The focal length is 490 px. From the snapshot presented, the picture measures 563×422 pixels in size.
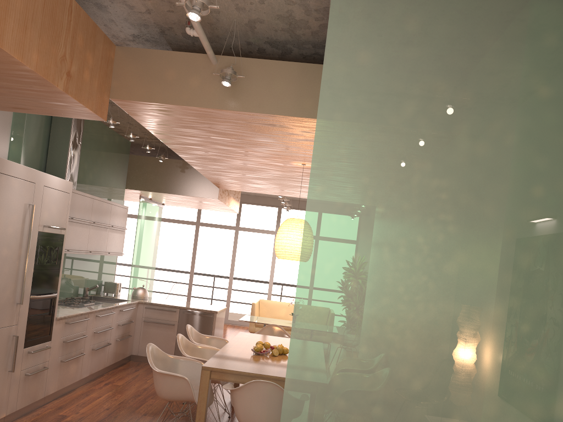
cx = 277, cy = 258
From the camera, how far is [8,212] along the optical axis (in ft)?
13.0

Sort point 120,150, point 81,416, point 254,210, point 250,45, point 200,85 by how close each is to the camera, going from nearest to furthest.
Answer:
point 200,85 < point 250,45 < point 81,416 < point 120,150 < point 254,210

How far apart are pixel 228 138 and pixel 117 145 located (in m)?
3.74

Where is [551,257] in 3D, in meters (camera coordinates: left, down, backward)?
(-1.34, 0.00, -2.37)

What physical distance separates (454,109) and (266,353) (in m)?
2.95

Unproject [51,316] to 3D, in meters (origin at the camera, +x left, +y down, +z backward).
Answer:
(2.26, 0.59, -4.84)

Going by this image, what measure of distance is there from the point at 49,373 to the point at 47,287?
921 mm

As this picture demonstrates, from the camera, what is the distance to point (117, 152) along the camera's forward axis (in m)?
7.53

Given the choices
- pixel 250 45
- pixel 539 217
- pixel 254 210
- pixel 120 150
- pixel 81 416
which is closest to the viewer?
pixel 539 217

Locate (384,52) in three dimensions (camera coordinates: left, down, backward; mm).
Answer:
(-539, -1040, -2452)

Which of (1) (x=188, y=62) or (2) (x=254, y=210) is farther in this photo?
(2) (x=254, y=210)

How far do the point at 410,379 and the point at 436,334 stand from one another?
26 centimetres

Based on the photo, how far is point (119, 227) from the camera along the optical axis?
6.88 meters

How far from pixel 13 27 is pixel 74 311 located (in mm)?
3564

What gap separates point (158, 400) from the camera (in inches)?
216

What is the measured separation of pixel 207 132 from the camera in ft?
14.1

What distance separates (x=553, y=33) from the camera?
239cm

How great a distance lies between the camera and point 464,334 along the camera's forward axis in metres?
2.40

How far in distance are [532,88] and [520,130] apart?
0.22 meters

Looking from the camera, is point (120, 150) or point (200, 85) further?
point (120, 150)

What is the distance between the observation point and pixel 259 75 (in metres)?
3.56

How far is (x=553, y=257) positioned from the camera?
237 cm

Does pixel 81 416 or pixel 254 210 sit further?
pixel 254 210
